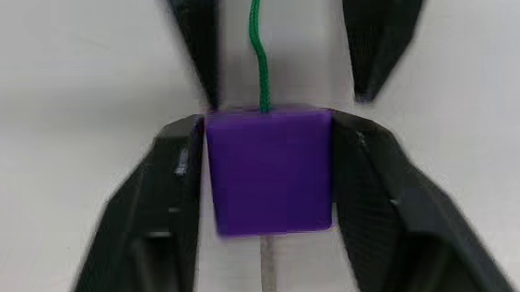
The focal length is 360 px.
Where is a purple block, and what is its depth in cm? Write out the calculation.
Location: (271, 169)
Edges: (210, 176), (331, 166)
Size in the image = sqrt((331 - 210)**2 + (176 - 166)**2) = 121 px
True size ~ 2.9 cm
Distance from the camera = focal length * true size / size in the image = 360 * 2.9 / 121 = 8.6 cm
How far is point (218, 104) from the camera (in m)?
0.087
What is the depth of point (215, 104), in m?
0.086
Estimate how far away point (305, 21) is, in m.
0.102
